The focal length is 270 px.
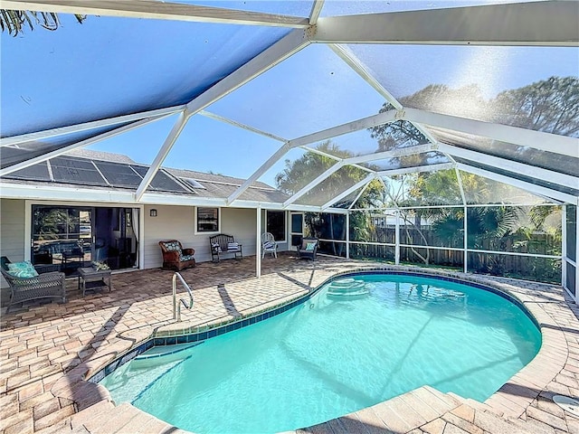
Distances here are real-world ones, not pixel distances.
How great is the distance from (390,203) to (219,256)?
7941mm

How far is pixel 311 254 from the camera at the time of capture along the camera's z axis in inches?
497

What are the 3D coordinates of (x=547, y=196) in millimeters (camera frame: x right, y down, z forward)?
(7243, -571, 7504)

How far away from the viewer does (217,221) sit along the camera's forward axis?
39.6 feet

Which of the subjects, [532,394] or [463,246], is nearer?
[532,394]

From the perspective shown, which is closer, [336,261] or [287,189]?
[287,189]

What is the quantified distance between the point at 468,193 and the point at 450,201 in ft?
2.87

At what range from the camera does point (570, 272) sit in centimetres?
733

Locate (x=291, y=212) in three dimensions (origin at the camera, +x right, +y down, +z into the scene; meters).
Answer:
(0.13, -0.28, 15.26)

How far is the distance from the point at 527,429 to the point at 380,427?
1.38 metres

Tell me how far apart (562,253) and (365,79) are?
8.74 metres

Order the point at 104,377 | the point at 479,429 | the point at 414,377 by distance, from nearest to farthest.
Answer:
the point at 479,429
the point at 104,377
the point at 414,377

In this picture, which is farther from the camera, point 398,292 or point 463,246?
point 463,246

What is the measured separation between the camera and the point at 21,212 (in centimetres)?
706

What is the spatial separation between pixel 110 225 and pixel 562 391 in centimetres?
1246

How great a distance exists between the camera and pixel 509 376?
4301 millimetres

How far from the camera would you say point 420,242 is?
11.9 meters

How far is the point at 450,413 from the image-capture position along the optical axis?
102 inches

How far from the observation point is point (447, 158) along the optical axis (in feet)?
25.8

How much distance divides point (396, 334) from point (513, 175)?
212 inches

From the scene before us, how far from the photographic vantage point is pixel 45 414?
263 cm

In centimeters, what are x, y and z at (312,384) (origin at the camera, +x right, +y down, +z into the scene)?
(35, 257, 411)

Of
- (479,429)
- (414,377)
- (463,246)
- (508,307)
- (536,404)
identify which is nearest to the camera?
(479,429)
